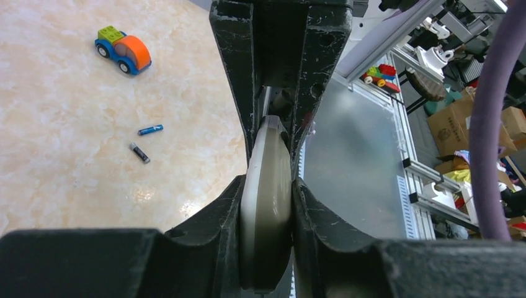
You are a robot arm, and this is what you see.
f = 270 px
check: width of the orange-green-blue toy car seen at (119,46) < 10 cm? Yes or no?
yes

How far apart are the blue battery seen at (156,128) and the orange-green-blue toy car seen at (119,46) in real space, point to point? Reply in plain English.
Roughly 17.1 cm.

